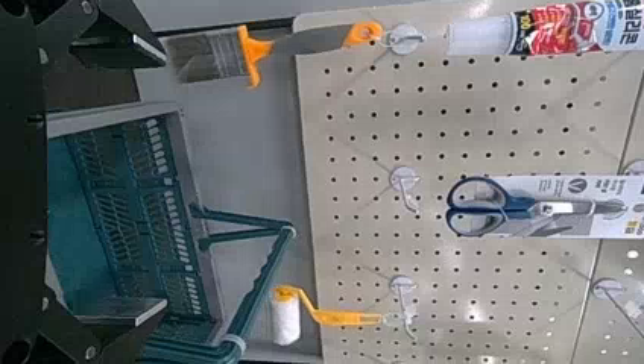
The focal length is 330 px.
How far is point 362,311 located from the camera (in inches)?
21.05

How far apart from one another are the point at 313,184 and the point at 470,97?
0.761 feet

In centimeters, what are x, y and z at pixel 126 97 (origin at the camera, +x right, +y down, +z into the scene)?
(-28.5, -12.8, 47.3)

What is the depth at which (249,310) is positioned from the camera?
242mm

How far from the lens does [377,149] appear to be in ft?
1.449

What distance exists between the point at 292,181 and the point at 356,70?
193mm

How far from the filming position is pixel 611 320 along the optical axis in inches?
18.94

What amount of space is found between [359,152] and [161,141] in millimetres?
242

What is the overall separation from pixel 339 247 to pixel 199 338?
22.4 centimetres

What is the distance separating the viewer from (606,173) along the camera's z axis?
0.410 m

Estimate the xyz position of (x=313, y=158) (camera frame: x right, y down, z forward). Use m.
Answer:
(-0.015, -0.038, 0.460)

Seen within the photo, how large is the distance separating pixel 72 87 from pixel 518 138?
0.555 meters

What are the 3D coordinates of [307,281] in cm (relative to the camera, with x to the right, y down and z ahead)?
(-2.9, 16.7, 57.5)

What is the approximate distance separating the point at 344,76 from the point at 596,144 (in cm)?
32.1

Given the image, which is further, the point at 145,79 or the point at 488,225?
the point at 145,79

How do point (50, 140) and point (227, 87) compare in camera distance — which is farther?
point (227, 87)

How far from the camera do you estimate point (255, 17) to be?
0.438m

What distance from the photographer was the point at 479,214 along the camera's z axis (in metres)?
0.357

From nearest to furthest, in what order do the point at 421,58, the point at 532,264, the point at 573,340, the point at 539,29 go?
the point at 539,29 → the point at 421,58 → the point at 532,264 → the point at 573,340

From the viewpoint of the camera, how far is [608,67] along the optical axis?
14.60 inches

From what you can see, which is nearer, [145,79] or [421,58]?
[421,58]

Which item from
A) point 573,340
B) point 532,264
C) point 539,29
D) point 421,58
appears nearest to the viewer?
point 539,29

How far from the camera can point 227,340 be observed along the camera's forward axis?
0.715ft
